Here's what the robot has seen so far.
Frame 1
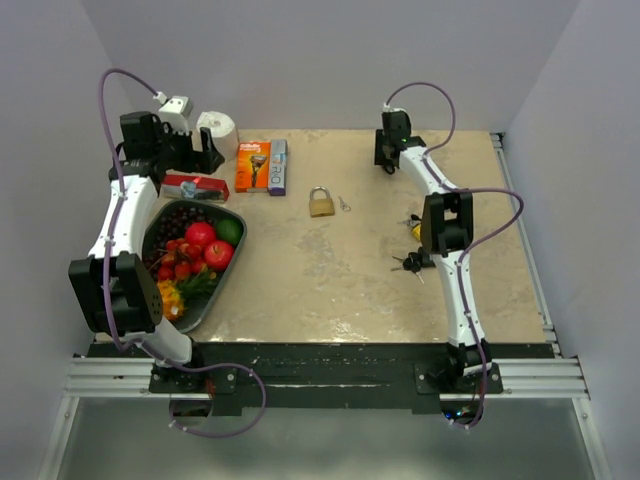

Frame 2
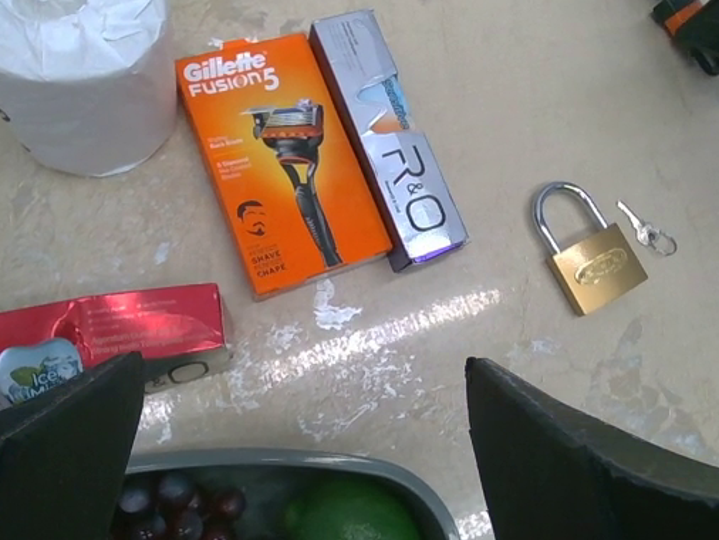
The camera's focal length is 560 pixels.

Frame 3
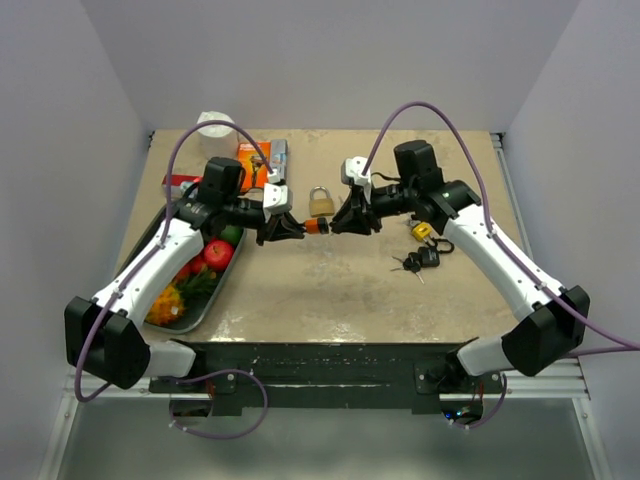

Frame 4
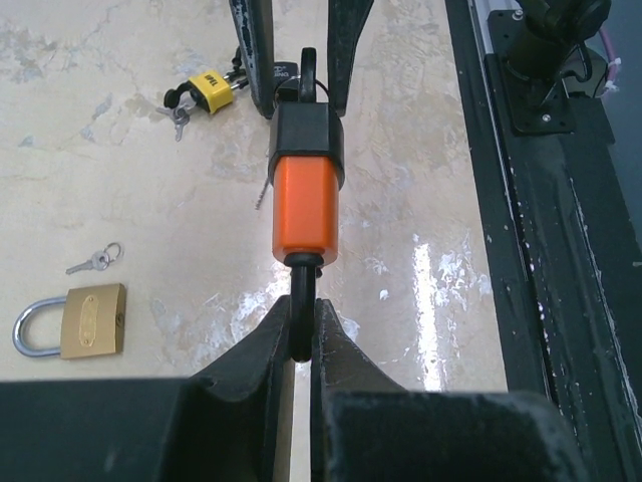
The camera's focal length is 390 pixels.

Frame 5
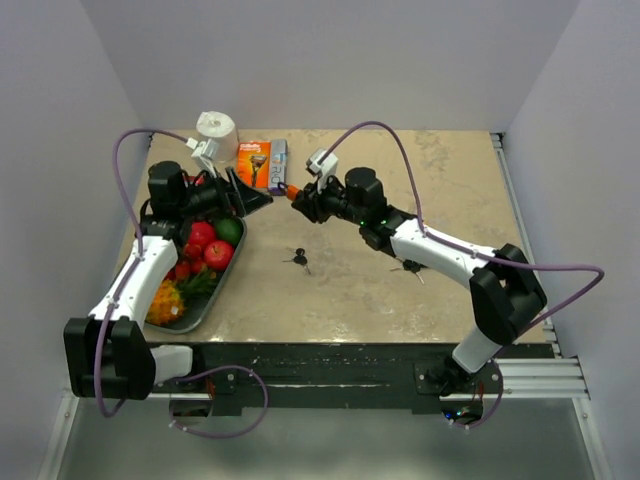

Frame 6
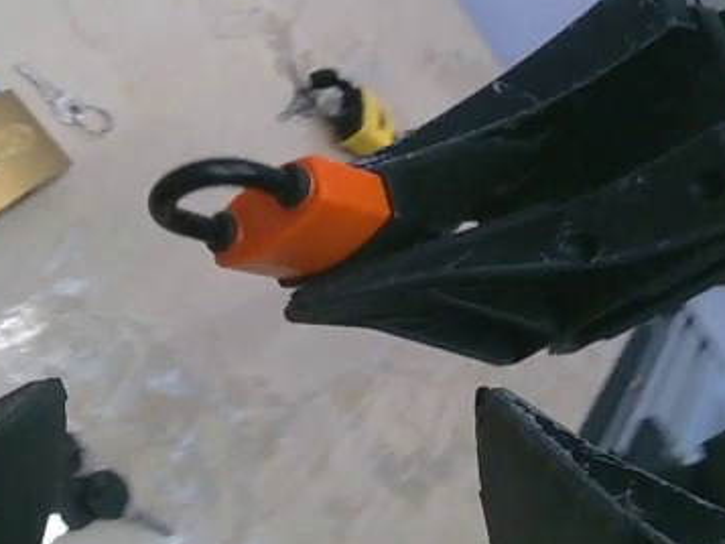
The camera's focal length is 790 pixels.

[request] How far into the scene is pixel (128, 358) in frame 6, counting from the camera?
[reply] Approximately 40.6 cm
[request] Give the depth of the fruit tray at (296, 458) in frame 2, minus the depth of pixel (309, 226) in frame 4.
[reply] 18.8 cm
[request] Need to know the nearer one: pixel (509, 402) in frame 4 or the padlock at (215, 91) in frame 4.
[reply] Pixel (509, 402) in frame 4
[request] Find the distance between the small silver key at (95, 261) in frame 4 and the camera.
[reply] Approximately 39.9 cm
